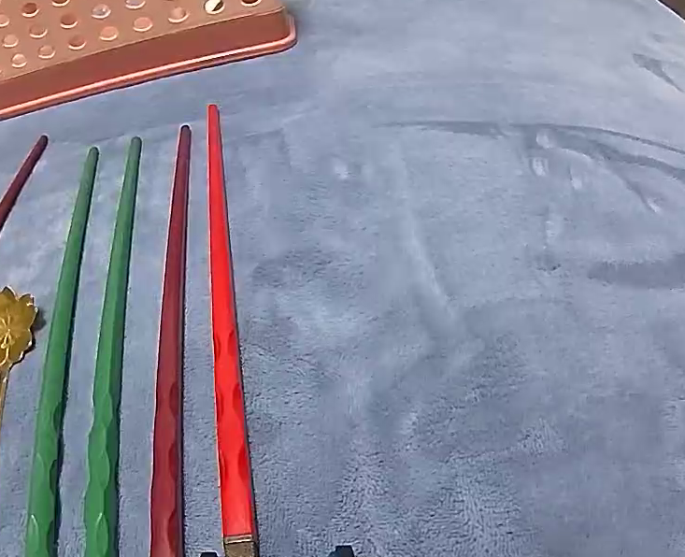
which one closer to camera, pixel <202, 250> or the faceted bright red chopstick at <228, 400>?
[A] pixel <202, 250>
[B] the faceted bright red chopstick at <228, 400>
[B]
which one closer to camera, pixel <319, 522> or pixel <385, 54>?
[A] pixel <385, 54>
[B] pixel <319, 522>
[B]
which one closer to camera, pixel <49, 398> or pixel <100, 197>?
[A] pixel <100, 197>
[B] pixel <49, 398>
[B]
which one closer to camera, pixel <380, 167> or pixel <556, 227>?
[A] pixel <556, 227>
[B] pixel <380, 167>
[A]
